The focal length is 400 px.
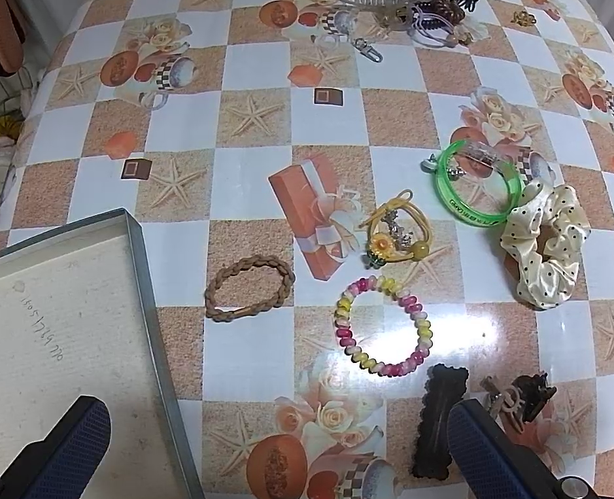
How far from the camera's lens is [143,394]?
25.0cm

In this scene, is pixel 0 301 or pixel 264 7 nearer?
pixel 0 301

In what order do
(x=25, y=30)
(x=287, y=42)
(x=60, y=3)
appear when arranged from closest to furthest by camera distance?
(x=287, y=42), (x=60, y=3), (x=25, y=30)

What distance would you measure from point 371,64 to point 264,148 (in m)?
0.143

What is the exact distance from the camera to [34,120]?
1.090 feet

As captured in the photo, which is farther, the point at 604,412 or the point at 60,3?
the point at 60,3

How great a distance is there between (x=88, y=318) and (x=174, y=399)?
3.52 inches

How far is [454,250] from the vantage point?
0.299 meters

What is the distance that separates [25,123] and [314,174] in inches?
12.24

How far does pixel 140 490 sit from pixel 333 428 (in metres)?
0.143

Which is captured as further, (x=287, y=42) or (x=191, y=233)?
(x=287, y=42)

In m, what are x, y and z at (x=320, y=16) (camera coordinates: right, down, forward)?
(0.019, -0.253, 0.386)

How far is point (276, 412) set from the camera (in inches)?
10.08

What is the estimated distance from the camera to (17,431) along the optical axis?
0.754ft

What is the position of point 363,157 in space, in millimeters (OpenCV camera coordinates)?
(46, -76, 324)

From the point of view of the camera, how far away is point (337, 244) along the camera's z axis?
297 mm

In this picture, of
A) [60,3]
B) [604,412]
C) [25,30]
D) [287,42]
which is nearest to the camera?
[604,412]

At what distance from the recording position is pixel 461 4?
408 mm

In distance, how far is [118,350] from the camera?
0.849ft

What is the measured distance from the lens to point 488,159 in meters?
0.319

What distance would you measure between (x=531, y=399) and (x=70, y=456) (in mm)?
289

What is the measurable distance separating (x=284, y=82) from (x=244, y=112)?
1.96 inches

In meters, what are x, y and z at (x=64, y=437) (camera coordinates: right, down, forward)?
(-0.060, 0.046, 0.079)
